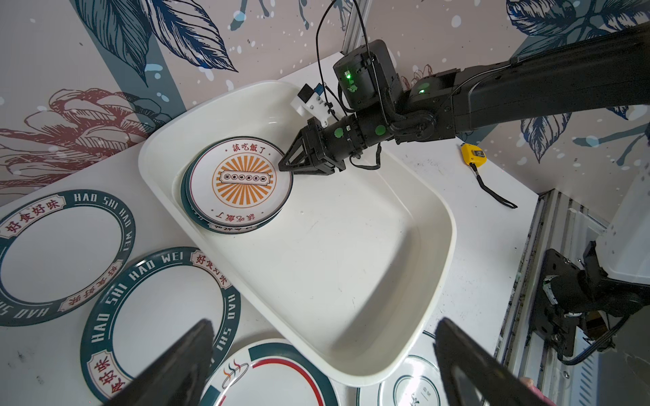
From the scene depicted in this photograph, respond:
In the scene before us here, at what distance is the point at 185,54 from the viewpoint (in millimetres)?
431

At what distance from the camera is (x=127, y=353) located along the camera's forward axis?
0.934 ft

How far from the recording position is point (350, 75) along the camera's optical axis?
28.9cm

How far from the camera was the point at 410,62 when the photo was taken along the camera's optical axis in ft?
2.267

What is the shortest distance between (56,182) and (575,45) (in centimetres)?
69.7

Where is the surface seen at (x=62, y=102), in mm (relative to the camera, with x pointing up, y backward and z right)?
(135, -341, -392)

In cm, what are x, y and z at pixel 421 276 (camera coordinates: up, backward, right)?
(-11.9, -37.2, 16.0)

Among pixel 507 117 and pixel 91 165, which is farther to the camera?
pixel 91 165

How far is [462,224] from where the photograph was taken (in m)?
0.496

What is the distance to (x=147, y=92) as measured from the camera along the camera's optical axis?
420 millimetres

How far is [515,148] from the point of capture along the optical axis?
62.9 cm

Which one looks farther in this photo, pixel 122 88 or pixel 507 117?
pixel 122 88

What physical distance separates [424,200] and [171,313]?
1.420 ft

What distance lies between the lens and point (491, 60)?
1.827ft

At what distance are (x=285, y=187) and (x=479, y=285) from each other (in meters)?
0.406

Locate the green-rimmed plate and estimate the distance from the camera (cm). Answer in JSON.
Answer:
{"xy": [157, 323], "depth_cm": 30.5}

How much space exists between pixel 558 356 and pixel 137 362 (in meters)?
0.646

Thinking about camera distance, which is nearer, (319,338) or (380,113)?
(380,113)
